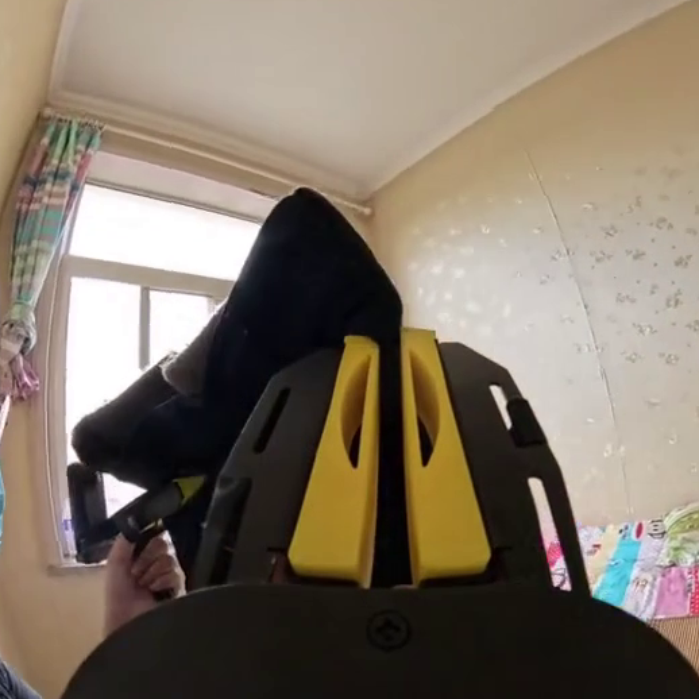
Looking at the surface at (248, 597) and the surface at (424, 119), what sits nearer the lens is the surface at (248, 597).
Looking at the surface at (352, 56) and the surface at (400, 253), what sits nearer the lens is the surface at (352, 56).
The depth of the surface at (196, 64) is 1.51 meters.
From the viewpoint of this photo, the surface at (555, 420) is 1.58 meters away.
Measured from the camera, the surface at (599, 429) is 1.41 meters away.
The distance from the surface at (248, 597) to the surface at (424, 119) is 2.49 meters.
